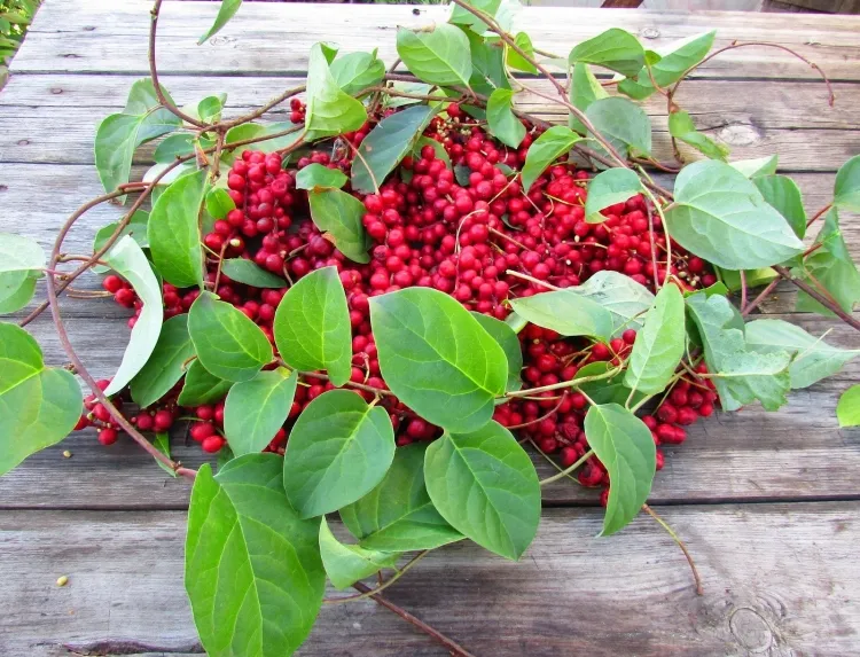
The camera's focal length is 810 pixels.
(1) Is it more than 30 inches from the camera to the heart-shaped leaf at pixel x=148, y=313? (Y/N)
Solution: N
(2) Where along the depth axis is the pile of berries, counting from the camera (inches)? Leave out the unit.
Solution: 23.3
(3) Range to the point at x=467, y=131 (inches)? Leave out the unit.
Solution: 26.3
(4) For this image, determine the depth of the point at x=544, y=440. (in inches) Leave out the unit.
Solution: 21.1
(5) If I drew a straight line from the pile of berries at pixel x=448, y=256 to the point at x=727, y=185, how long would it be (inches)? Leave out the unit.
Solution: 7.8
